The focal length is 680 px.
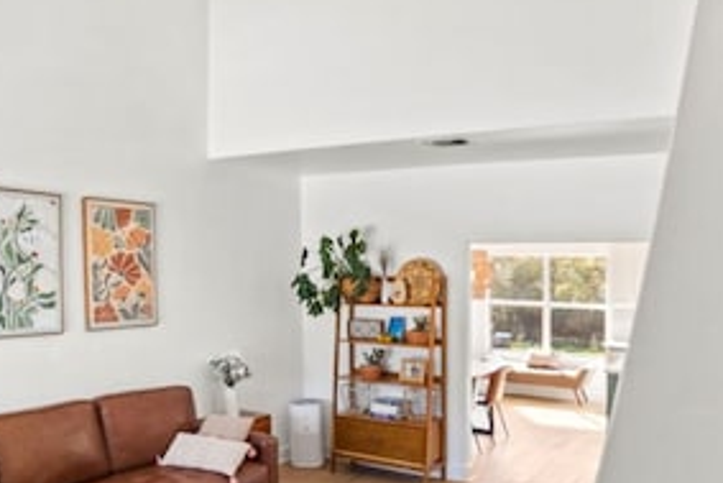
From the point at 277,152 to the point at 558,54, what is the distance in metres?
1.97

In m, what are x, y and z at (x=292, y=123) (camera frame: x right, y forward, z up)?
(-0.43, 4.51, 0.76)

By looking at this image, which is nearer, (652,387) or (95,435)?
(652,387)

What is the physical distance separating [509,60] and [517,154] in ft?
3.69

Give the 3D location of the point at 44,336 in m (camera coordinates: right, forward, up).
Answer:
(-1.82, 4.06, -0.56)

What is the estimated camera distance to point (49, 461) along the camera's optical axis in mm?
3737

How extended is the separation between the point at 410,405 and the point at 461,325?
725mm

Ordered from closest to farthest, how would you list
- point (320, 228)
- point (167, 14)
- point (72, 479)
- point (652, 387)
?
point (652, 387) → point (72, 479) → point (167, 14) → point (320, 228)

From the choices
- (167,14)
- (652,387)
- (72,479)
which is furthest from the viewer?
(167,14)

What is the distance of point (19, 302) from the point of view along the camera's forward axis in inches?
155

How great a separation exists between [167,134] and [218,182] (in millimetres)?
553

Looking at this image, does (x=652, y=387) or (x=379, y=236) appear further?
(x=379, y=236)

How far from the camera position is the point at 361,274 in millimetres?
5368

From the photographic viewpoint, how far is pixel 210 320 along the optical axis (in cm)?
507

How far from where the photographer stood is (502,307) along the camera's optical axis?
8331 millimetres

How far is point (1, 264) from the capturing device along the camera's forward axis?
386cm

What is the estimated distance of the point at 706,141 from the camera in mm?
961

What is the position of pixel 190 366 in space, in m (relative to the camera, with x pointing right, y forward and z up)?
(-1.20, 4.90, -0.90)

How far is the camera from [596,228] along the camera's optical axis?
457cm

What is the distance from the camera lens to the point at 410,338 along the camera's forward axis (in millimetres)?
5184

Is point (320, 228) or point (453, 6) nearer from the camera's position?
point (453, 6)

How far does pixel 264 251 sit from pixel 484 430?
8.97 feet

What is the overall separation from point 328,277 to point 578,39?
8.95 feet
